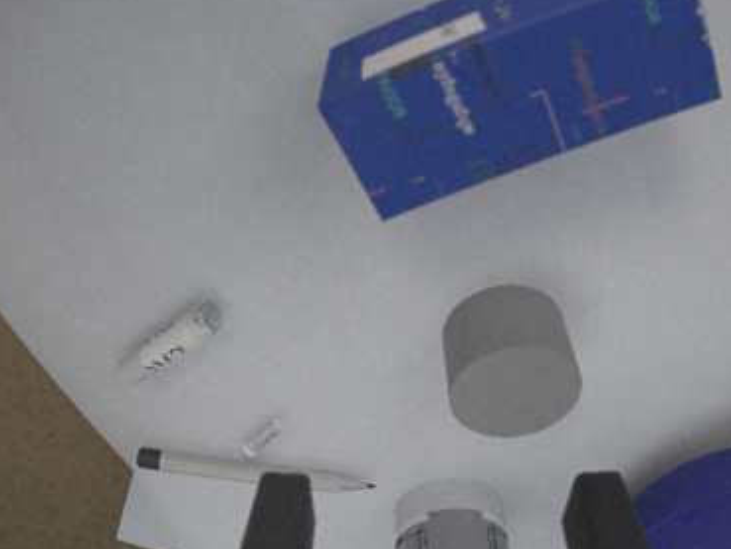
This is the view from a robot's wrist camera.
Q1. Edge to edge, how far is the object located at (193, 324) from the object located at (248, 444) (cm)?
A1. 5

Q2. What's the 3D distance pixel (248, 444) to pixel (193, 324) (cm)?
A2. 7

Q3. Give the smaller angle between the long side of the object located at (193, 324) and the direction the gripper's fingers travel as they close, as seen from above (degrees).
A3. 35

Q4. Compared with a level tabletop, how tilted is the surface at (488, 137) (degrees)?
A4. 0

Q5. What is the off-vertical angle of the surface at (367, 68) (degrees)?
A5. 0

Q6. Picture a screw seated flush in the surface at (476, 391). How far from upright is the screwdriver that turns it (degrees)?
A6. 0

